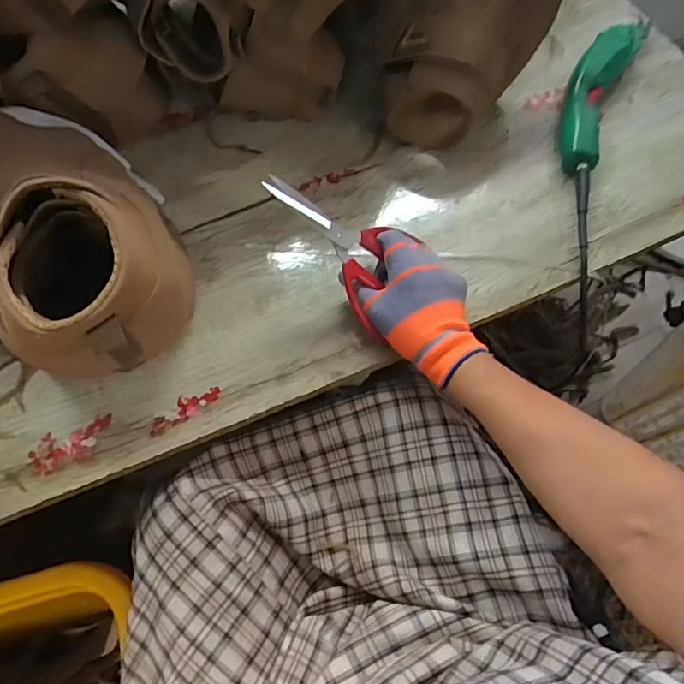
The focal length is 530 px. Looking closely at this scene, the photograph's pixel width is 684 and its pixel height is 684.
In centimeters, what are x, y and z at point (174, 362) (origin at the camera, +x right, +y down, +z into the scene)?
(-15.5, 1.9, 48.6)

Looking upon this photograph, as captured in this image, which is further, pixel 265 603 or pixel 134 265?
pixel 265 603

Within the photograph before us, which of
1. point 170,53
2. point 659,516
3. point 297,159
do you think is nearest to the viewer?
point 659,516

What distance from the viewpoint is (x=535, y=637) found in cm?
31.1

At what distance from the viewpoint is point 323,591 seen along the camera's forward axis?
1.587 ft

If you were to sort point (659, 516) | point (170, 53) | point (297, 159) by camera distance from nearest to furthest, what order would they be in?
point (659, 516) → point (170, 53) → point (297, 159)

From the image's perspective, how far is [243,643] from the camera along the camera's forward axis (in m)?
0.423

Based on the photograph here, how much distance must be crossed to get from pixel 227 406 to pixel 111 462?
0.107 m

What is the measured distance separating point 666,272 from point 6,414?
3.975 feet

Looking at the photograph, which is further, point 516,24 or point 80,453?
point 516,24

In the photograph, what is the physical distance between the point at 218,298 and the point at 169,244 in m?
0.093

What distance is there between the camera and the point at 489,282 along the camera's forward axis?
0.529 metres

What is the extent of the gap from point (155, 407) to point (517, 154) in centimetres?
47.5

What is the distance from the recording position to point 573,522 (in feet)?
1.230

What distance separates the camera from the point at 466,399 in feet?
1.422

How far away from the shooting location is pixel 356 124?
615mm

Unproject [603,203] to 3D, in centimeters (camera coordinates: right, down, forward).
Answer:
(28.2, -14.9, 56.6)

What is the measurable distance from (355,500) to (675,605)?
270 millimetres

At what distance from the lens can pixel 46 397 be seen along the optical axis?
0.474 meters

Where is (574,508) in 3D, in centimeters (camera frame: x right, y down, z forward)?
(16.4, 11.7, 37.2)

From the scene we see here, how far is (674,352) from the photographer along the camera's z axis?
2.414 ft

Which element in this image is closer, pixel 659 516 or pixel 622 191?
pixel 659 516

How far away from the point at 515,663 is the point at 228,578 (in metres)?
0.235
